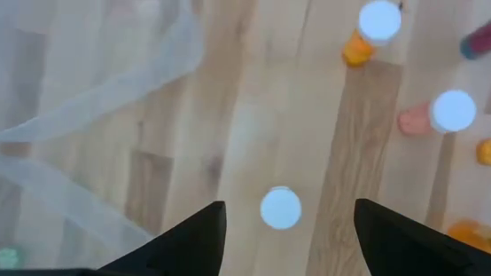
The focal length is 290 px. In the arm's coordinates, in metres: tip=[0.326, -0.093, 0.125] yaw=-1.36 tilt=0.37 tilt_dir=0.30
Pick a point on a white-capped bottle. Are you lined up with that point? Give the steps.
White-capped bottle: at (281, 207)
Going straight down, the gripper lands at: (283, 195)
Error right in the picture ≈ -0.001 m
Error up in the picture ≈ -0.008 m
Picture right, in the arm's axes = (cos(yaw), sin(yaw)) = (cos(-1.36), sin(-1.36)) = (0.209, -0.978)
Picture up, in the arm's axes = (-sin(yaw), cos(yaw)) = (0.978, 0.209)
Move = error right × picture right + error up × picture up = -0.001 × (0.209, -0.978) + (-0.008) × (0.978, 0.209) = (-0.008, -0.001) m
Goal = tip + move = (0.326, -0.093) + (-0.008, -0.001) = (0.318, -0.094) m
Length of the move = √((-0.008)² + (-0.001)²) = 0.008 m
Lined up (within 0.02 m)? 0.008 < 0.02, so yes
